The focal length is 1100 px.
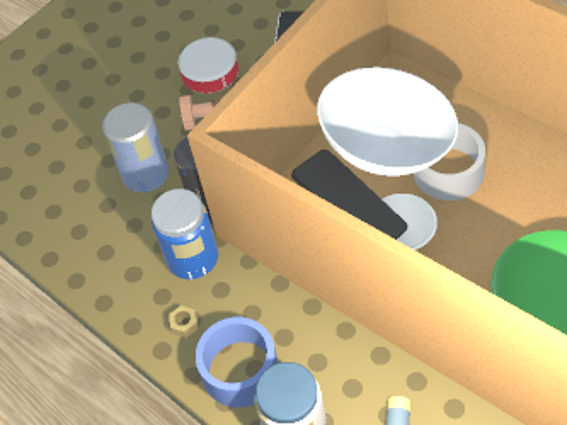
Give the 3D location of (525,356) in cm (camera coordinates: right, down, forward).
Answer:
(24.6, 14.5, 113.9)

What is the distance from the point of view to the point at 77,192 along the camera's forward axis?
1.52m

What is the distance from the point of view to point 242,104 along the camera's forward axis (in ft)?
4.30

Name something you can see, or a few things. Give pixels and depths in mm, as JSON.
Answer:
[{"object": "can", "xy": [208, 65], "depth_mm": 1572}, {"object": "jar", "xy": [184, 233], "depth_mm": 1331}, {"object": "bowl", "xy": [564, 284], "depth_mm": 1350}]

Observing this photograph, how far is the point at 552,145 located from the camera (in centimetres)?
146.9

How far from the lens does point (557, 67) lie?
1.39m

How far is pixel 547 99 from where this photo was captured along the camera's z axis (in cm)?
144.7

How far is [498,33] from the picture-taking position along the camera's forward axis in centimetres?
140.8

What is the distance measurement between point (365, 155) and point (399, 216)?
0.330 ft

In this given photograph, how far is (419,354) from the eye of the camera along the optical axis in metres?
1.31

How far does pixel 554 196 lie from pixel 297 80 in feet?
1.19

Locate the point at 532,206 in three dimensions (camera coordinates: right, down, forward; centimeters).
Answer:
(31.8, -0.8, 142.0)

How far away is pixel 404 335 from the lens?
4.262 feet
